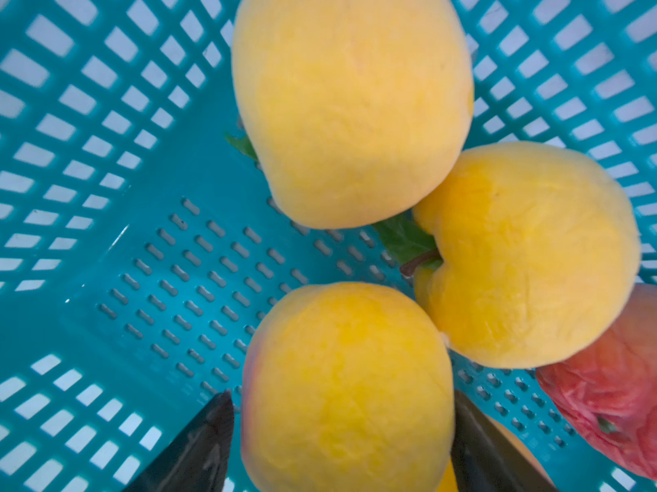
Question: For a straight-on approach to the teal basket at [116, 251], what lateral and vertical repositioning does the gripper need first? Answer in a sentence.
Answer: To line the gripper up with the teal basket at [116, 251], it should move 10.3cm to the left and 2.7cm up.

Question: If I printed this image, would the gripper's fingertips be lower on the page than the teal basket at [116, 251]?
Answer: Yes.

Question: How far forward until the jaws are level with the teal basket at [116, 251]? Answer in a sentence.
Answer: Along where the gripper points, the separation between its tips and the teal basket at [116, 251] is 5.3cm.

